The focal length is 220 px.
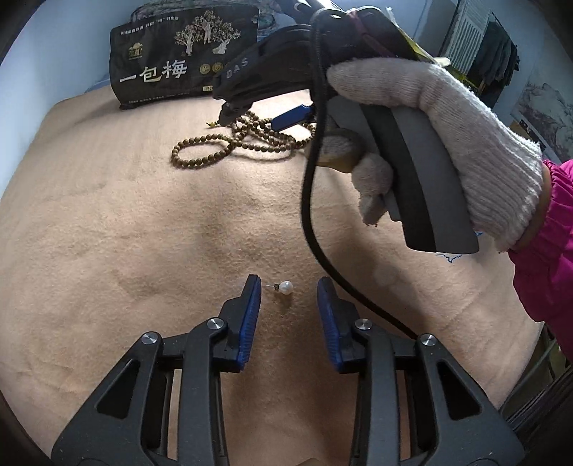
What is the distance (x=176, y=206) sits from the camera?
6.35 inches

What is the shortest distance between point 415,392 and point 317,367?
77 mm

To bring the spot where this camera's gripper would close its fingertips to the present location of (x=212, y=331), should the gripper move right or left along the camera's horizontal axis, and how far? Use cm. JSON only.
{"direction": "left", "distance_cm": 2.6}

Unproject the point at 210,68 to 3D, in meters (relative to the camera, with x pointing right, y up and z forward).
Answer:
(-0.113, 0.233, 0.250)

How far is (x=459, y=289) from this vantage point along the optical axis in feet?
0.52

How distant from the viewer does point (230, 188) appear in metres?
0.18

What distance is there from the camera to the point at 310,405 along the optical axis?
3.93 inches

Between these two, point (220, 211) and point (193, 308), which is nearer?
point (193, 308)

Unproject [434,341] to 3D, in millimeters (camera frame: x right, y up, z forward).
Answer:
(54, -42, 60)

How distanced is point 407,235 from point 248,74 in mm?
125

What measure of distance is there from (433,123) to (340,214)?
0.12 meters

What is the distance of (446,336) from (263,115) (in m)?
0.31

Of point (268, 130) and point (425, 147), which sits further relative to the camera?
point (268, 130)

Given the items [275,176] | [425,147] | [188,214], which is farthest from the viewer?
[275,176]

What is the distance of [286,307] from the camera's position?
133 millimetres

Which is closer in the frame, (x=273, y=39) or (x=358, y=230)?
(x=273, y=39)

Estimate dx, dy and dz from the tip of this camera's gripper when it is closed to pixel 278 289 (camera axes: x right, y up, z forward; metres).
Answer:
(-0.006, -0.006, 0.007)

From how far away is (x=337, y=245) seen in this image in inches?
6.48

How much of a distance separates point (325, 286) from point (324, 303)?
12 millimetres

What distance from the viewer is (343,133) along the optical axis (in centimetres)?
10.6

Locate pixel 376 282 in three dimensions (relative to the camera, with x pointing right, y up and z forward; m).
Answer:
(0.066, -0.042, 0.152)

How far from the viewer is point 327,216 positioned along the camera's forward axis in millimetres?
178

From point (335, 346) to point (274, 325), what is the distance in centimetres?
6.4

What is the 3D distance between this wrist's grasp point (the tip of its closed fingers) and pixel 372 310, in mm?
66

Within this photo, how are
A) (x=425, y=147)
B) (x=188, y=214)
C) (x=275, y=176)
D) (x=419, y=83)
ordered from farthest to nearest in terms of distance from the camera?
1. (x=275, y=176)
2. (x=188, y=214)
3. (x=425, y=147)
4. (x=419, y=83)

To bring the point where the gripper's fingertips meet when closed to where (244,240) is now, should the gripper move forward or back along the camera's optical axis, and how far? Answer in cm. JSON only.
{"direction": "forward", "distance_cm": 2.4}

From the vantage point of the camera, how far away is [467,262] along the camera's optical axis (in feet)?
0.58
